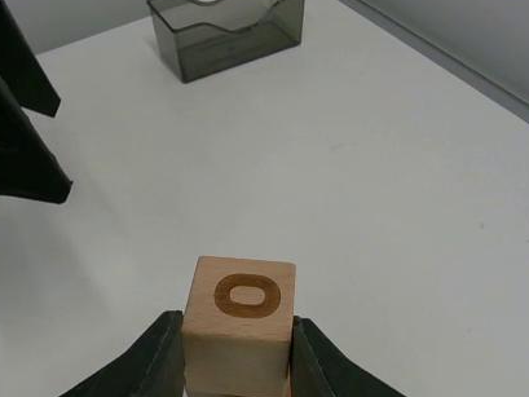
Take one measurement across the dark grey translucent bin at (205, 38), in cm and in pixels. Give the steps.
Actual size ≈ 16.5 cm
Edge pixels: (157, 43), (303, 1)
Size in pixels = √((303 − 157)² + (43 − 1)²) = 152 px
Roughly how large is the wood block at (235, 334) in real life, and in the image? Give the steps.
Actual size ≈ 4.0 cm
Edge pixels: (230, 395), (243, 260)
Size in pixels = √((243 − 230)² + (395 − 260)²) = 136 px
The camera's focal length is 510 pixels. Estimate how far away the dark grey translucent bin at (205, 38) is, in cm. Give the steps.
Depth = focal length × actual size / size in pixels = 510 × 16.5 / 152 = 55.4 cm
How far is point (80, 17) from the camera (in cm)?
71.2
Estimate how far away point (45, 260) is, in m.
0.42
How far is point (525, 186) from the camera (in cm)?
44.8
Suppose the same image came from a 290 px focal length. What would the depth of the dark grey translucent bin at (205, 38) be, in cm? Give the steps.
Depth = focal length × actual size / size in pixels = 290 × 16.5 / 152 = 31.5 cm
